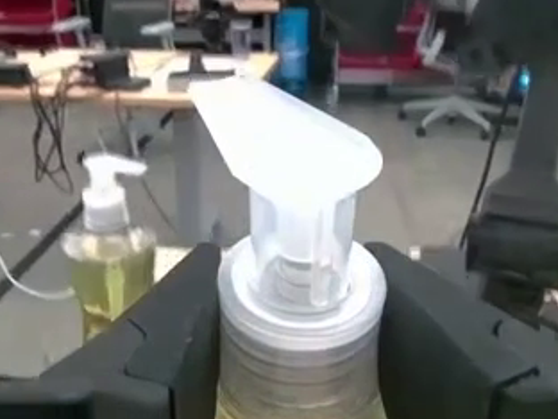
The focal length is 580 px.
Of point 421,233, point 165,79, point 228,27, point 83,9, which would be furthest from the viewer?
point 83,9

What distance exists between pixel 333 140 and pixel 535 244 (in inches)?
18.29

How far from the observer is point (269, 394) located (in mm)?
86

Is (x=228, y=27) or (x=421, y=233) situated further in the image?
(x=421, y=233)

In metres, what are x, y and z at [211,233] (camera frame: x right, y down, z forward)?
(-0.300, 0.105, 2.572)

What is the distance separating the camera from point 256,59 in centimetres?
211.1

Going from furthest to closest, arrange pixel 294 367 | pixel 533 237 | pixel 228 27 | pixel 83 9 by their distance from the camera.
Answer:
1. pixel 83 9
2. pixel 228 27
3. pixel 533 237
4. pixel 294 367

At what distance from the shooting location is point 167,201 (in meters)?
2.796

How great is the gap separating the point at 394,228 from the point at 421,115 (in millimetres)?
1581

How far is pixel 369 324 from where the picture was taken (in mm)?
86

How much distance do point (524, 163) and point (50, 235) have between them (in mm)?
2364

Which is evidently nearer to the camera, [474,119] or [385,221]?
[385,221]

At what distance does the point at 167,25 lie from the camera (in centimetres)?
279.7

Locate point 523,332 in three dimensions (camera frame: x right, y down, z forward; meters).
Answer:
(0.030, 0.015, 0.074)

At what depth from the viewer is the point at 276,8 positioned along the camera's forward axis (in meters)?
3.596

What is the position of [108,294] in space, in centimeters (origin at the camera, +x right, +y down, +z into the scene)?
(-11.0, 5.4, 36.9)

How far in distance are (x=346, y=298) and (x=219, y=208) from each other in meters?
2.696

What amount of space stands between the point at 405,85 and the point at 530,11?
4.166 m

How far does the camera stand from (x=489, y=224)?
0.515 meters

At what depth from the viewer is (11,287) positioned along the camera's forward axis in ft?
7.145

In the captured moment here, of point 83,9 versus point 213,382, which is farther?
point 83,9

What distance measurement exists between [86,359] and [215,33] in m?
2.354

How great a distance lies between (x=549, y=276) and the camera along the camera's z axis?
0.508 meters
